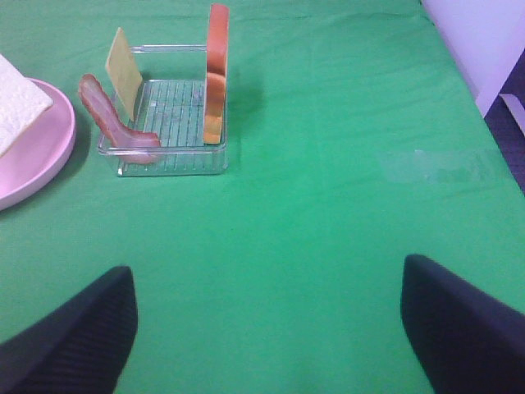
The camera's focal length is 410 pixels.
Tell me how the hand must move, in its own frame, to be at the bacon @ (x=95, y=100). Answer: 159 millimetres to the left, 2 millimetres up and 313 millimetres forward
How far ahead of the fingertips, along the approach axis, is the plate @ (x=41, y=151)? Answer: Roughly 345 millimetres
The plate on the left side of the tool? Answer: Yes
